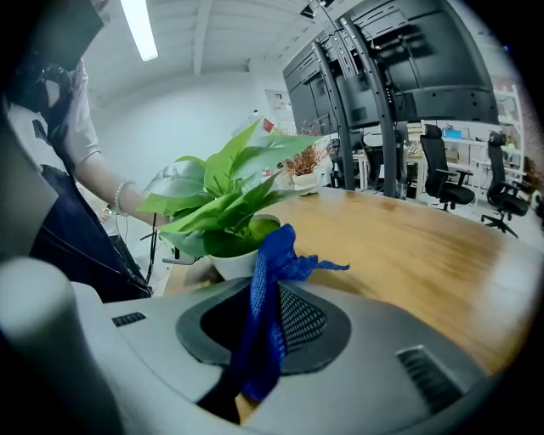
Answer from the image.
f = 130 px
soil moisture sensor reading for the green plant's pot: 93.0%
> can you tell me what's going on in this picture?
a fisheye view over a wooden table shows a leafy potted plant and a blue cloth close to the camera, with a person standing on the left and office chairs in the background.
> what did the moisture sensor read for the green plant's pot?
93.0%
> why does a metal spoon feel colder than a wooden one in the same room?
metal conducts heat away from your hand faster than wood does.
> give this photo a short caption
a robot's-eye view of a busy tabletop in a bright office.
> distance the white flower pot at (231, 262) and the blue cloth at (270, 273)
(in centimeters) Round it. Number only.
4
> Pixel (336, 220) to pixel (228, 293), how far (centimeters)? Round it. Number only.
27
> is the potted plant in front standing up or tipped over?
standing upright
